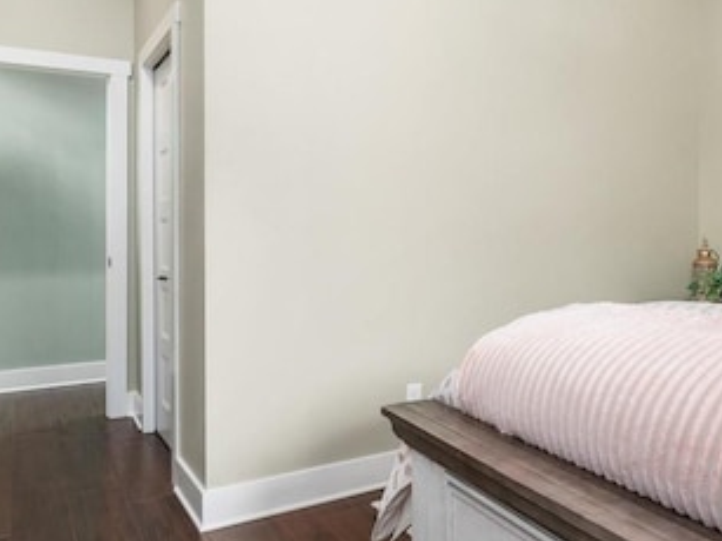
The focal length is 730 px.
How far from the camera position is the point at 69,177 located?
583cm

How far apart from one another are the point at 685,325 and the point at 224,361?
1778 mm

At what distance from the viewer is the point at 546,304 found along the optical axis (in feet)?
11.7

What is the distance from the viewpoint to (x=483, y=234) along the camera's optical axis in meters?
3.39

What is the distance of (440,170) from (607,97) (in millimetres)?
1140

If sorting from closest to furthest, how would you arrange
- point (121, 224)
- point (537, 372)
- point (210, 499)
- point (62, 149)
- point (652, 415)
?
point (652, 415) < point (537, 372) < point (210, 499) < point (121, 224) < point (62, 149)

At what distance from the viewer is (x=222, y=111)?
2.86 metres

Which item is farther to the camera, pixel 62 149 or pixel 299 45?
pixel 62 149

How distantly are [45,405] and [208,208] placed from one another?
9.38ft

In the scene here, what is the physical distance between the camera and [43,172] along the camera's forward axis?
227 inches

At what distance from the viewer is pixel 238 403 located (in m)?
2.94

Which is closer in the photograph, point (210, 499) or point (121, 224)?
point (210, 499)

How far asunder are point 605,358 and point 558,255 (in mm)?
2025

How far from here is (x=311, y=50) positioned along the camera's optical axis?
9.82ft

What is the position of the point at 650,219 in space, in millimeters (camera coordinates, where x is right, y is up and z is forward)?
(1616, 279, 3859)

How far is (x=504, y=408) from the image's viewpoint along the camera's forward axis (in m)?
1.90

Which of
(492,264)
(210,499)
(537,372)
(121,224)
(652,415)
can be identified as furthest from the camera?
(121,224)

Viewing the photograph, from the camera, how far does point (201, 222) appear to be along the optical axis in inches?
115

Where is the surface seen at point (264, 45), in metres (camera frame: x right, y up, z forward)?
(-0.36, 0.88, 2.91)

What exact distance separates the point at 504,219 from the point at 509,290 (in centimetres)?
34

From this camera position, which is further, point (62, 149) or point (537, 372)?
point (62, 149)

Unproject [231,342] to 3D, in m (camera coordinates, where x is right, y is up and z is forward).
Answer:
(-0.47, -0.26, 2.92)

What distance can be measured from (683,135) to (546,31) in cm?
112
